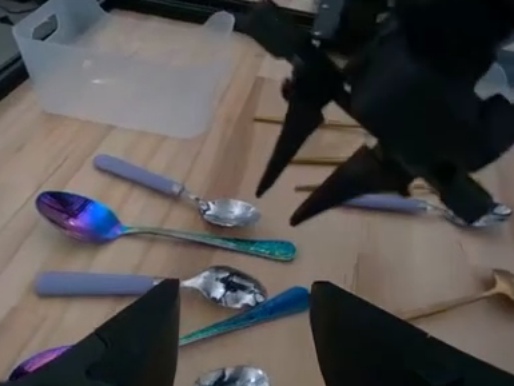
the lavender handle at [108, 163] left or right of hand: Left
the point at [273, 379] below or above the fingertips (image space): Below
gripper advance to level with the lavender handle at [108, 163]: 30 cm
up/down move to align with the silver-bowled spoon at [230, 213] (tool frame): 5 cm down
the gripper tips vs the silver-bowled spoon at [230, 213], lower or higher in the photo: Lower
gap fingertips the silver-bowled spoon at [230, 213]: 25 cm
